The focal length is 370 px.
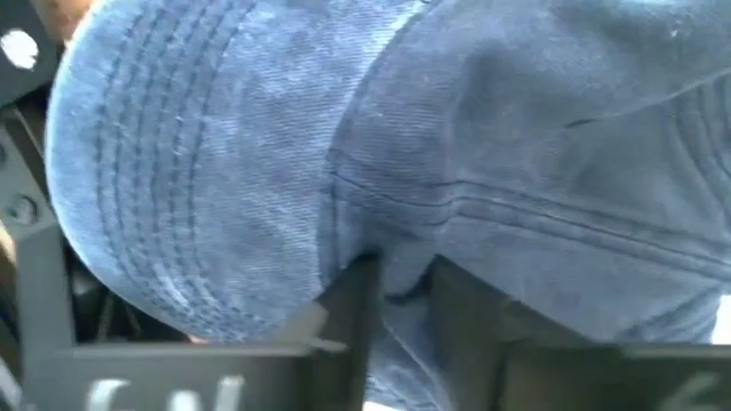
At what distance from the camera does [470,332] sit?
73mm

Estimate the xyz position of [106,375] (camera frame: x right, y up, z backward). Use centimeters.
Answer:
(-2.4, -1.5, -3.4)

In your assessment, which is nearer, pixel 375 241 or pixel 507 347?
pixel 507 347

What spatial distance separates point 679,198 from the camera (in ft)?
0.372

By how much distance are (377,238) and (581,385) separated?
6.9 centimetres

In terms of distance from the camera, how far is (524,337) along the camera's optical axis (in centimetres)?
6.1

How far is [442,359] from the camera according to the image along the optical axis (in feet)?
0.303

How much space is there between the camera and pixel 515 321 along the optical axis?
66mm

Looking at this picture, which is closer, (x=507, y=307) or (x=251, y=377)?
(x=251, y=377)

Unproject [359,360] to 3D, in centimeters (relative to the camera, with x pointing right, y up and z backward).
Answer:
(-0.2, -2.9, -7.2)

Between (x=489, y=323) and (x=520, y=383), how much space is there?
0.012 meters

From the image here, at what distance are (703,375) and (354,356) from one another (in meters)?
0.048

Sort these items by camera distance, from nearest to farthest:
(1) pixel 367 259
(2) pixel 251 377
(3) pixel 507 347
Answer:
(2) pixel 251 377 → (3) pixel 507 347 → (1) pixel 367 259

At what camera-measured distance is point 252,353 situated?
0.034 m

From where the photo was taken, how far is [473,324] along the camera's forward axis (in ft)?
0.234

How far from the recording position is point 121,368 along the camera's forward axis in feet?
0.112
